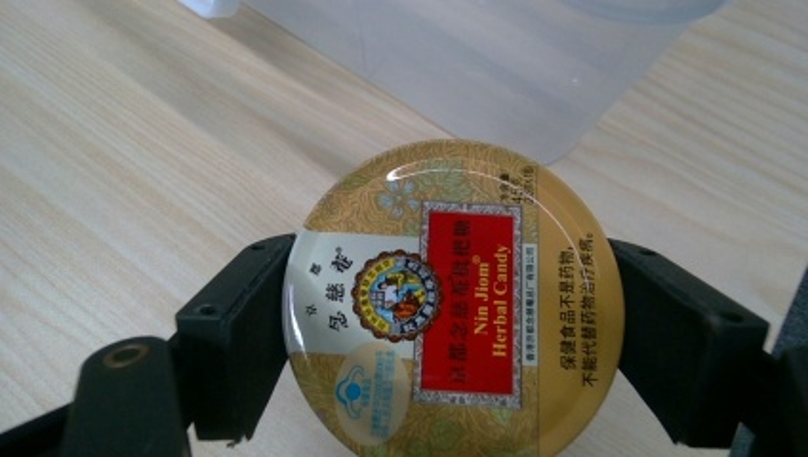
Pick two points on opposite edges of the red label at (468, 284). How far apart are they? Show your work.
True size: about 3.3 cm
Edges: (467, 390), (470, 213)
Size in pixels = sqrt((470 - 467)^2 + (390 - 213)^2) = 177 px
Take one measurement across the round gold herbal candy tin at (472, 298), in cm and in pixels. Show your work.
True size: about 6.4 cm
Edges: (284, 298), (622, 298)
Size in pixels = 622 - 284 = 338 px
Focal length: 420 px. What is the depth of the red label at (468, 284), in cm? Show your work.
Depth = focal length * true size / size in pixels = 420 * 3.3 / 177 = 7.8 cm
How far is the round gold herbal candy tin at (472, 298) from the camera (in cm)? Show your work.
Depth = focal length * true size / size in pixels = 420 * 6.4 / 338 = 8.0 cm
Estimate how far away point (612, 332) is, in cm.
7.7
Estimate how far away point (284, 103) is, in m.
0.185
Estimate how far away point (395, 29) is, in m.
0.197
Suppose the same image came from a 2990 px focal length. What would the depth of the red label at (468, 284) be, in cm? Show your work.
Depth = focal length * true size / size in pixels = 2990 * 3.3 / 177 = 55.7 cm
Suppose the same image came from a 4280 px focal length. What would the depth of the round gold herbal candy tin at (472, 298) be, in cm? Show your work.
Depth = focal length * true size / size in pixels = 4280 * 6.4 / 338 = 81.0 cm
